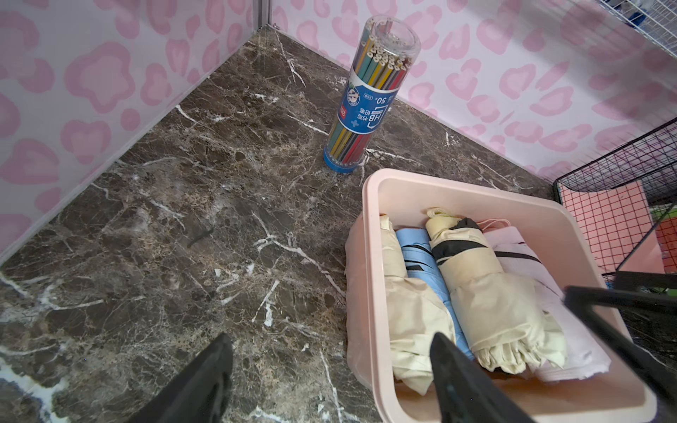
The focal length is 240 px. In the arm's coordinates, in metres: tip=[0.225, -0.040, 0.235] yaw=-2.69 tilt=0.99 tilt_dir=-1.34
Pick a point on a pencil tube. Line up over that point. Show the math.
Pencil tube: at (366, 102)
Going straight down, the gripper lands at: (271, 344)
Offset right in the picture: about 0.074 m
Offset up in the picture: about 0.249 m
Picture right, in the arm's axes = (cos(yaw), sin(yaw)) = (cos(-2.69), sin(-2.69)) = (-0.900, -0.436)
Picture up, in the arm's axes = (-sin(yaw), cos(yaw)) = (0.436, -0.900)
Move = offset right * picture right + offset up * picture up = 0.074 * (-0.900, -0.436) + 0.249 * (0.436, -0.900) = (0.042, -0.256) m
Target = tip + move = (0.225, -0.040) + (0.042, -0.256) = (0.267, -0.296) m
Length of the move = sqrt(0.042^2 + (-0.256)^2) = 0.259 m
Lined up before the move (within 0.02 m)? 0.259 >= 0.02, so no
